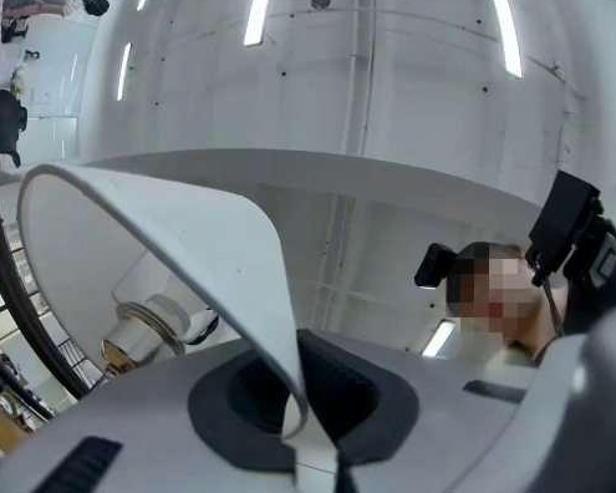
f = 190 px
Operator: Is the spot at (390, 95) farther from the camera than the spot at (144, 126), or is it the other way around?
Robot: The spot at (144, 126)
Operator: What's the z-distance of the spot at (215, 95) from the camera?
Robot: 2.21 m
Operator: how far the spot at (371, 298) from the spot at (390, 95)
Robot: 2.51 m
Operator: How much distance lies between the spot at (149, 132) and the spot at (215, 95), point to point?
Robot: 1.77 m
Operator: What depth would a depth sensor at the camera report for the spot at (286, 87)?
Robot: 2.01 m
